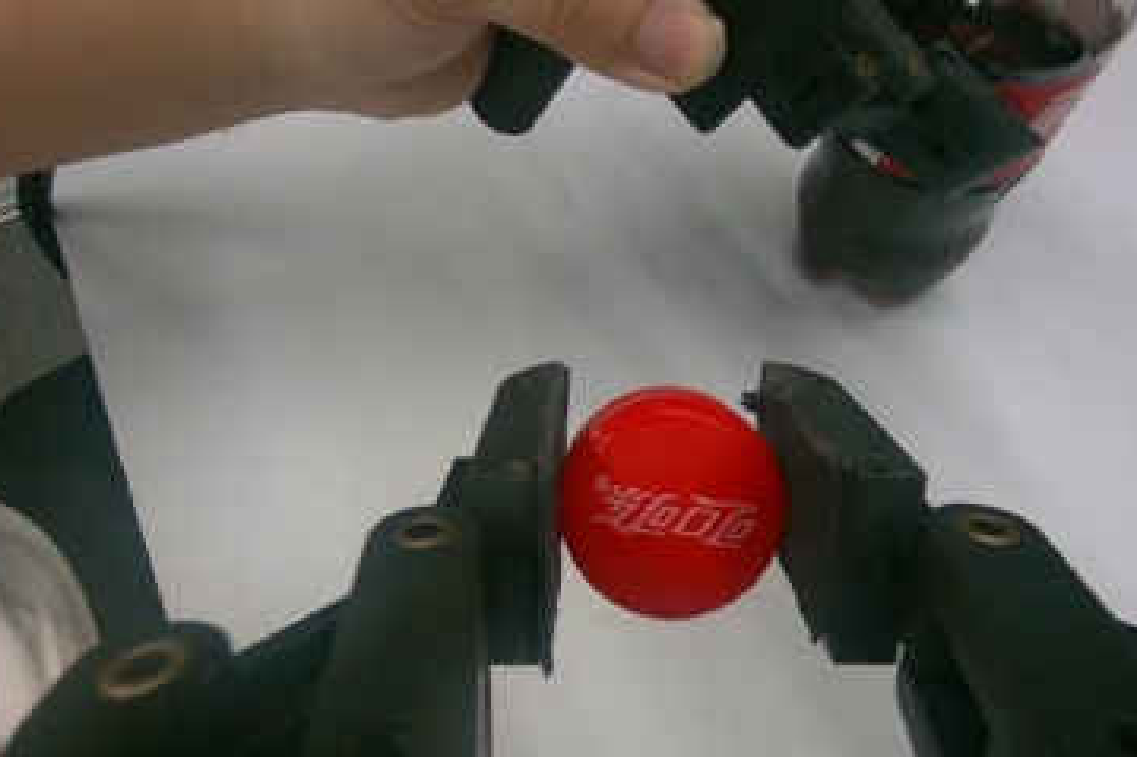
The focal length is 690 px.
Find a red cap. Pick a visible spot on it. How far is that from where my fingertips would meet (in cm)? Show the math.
Where the fingertips would meet: at (655, 419), depth: about 11.2 cm
Red cap: at (669, 479), depth: about 8.7 cm
Ahead = object depth - fingertip depth = 8.7 - 11.2 = -2.5 cm
Right of the fingertips: about 0.0 cm
Down from the fingertips: about 0.6 cm
Total distance = sqrt(ahead^2 + right^2 + down^2) = sqrt((-2.5)^2 + 0.0^2 + 0.6^2) = 2.6 cm
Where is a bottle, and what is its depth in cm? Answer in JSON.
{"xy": [888, 232], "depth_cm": 20.7}
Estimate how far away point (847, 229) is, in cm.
21.7
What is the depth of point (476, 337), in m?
0.261
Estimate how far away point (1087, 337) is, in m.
0.241
